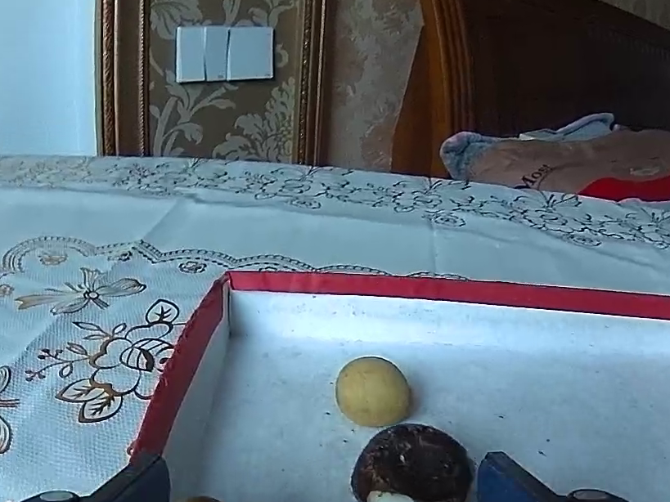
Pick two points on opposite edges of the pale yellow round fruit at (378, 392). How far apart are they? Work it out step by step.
Actual size ≈ 3.0 cm
Opposite edges: (335, 392), (410, 392)
Size in pixels = 410 − 335 = 75 px
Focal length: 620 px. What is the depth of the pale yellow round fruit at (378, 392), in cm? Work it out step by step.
Depth = focal length × actual size / size in pixels = 620 × 3.0 / 75 = 24.8 cm
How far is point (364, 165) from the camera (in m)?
1.264
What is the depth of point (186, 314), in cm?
33.1
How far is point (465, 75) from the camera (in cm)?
115.4
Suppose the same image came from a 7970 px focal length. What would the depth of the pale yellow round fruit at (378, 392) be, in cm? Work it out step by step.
Depth = focal length × actual size / size in pixels = 7970 × 3.0 / 75 = 318.8 cm
